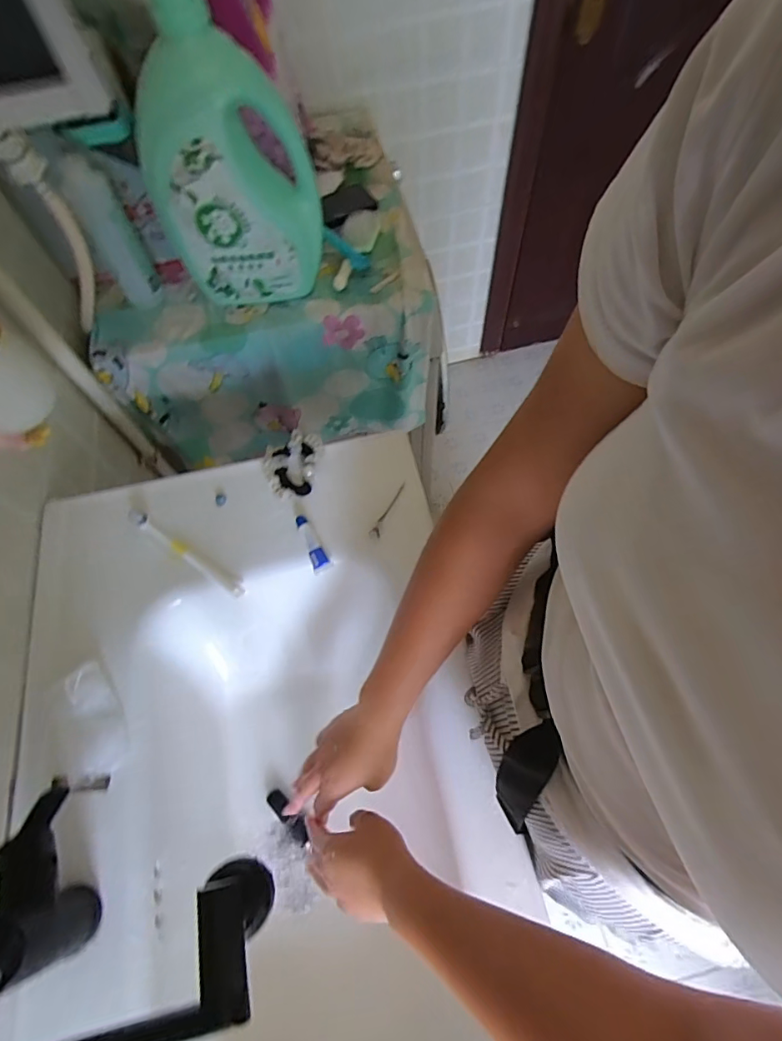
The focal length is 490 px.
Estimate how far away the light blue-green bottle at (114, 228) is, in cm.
74.4
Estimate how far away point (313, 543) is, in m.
0.579
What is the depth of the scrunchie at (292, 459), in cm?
62.2
